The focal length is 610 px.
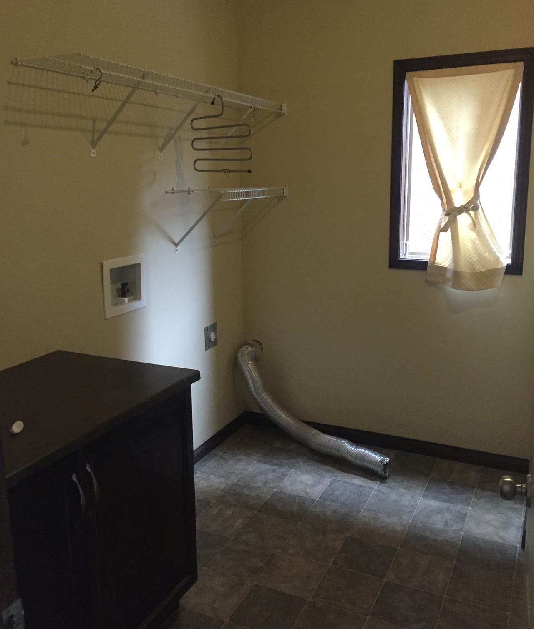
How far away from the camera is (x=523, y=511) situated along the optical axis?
2670 mm

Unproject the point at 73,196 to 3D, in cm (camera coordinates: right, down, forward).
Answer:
(-70, -43, 221)

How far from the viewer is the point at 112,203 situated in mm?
2416

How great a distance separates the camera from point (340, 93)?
307 cm

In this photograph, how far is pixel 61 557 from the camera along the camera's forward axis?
1473 millimetres

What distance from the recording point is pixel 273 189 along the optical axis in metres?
3.24

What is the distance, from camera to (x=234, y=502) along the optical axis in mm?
2791

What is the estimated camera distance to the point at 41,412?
1.61 meters

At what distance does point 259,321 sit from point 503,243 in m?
1.38

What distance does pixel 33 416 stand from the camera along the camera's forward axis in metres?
1.58

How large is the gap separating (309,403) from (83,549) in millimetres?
2069

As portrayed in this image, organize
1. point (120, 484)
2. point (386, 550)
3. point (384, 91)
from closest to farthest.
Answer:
1. point (120, 484)
2. point (386, 550)
3. point (384, 91)

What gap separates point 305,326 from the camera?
3404mm

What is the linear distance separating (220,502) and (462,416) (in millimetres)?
1294

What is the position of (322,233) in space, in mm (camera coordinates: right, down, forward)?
(298, -432, 3252)

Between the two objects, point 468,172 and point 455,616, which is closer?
point 455,616

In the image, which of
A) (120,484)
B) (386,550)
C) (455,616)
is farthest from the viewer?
(386,550)

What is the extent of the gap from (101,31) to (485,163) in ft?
5.66

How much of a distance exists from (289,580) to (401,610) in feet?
1.36

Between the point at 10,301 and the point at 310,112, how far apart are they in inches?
73.9

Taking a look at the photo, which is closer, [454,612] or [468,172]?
[454,612]

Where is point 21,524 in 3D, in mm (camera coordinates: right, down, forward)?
(-543, 463, 1344)

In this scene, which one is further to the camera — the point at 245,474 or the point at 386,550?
the point at 245,474
